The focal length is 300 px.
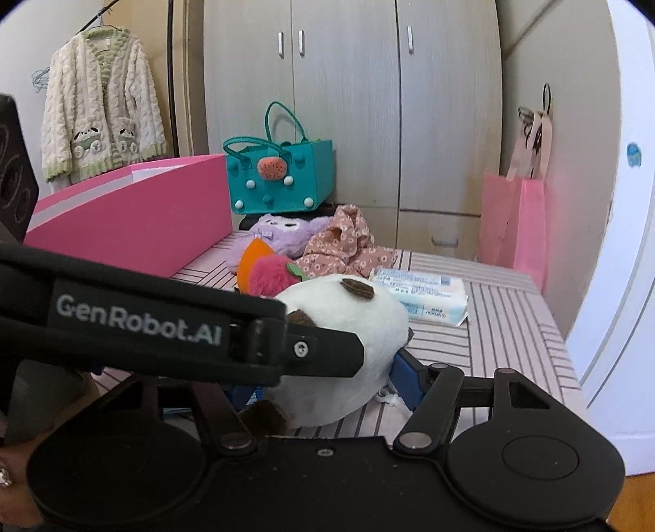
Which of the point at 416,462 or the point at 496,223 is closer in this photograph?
the point at 416,462

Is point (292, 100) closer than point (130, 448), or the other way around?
point (130, 448)

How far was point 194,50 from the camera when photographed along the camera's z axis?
0.942 m

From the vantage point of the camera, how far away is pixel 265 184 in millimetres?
855

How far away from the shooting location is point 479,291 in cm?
27.1

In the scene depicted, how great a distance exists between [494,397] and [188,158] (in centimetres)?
43.9

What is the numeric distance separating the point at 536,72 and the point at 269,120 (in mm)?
852

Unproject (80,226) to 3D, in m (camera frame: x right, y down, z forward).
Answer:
(-0.190, -0.045, 0.179)

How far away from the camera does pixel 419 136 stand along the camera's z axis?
867 millimetres

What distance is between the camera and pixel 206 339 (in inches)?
2.44

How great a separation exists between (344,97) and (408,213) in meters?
0.451

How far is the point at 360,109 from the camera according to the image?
2.825 ft

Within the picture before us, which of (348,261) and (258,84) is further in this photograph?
(258,84)

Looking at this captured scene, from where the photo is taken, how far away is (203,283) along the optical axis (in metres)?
0.290

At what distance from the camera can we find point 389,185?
0.968 m

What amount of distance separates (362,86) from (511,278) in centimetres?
82.3

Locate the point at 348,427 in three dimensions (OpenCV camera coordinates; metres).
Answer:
(0.013, 0.078, 0.152)

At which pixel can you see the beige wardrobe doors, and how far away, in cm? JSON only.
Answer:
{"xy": [348, 102], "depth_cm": 85.8}
